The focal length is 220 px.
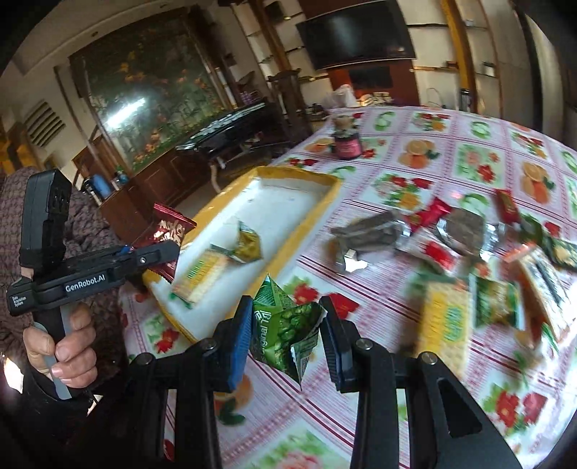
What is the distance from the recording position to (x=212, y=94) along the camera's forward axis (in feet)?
8.485

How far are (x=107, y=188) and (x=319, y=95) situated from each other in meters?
2.898

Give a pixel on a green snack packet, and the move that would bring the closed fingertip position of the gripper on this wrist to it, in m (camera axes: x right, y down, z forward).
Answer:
[284,325], offset (-0.002, 0.002, -0.028)

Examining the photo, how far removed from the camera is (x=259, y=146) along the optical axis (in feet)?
5.586

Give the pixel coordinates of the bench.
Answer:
[469,137]

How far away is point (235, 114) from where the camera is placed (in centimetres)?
182.6

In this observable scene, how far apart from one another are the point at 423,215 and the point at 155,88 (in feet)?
10.789

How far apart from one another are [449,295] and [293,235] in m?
0.176

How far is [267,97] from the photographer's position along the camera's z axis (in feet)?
9.278

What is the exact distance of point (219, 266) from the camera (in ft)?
0.967

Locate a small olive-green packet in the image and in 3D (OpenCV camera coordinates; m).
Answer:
(248,245), at (-0.046, 0.002, 0.273)

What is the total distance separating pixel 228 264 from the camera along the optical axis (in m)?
0.309

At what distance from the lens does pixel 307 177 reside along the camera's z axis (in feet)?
1.171

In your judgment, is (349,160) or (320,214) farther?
(349,160)

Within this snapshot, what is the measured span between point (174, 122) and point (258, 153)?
179.3cm

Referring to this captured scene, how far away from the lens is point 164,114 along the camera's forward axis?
2253 millimetres

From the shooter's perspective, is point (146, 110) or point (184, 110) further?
point (184, 110)

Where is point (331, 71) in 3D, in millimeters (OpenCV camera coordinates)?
(532, -2008, 1977)

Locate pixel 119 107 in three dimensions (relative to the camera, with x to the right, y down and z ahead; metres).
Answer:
(-2.088, -1.713, 1.796)
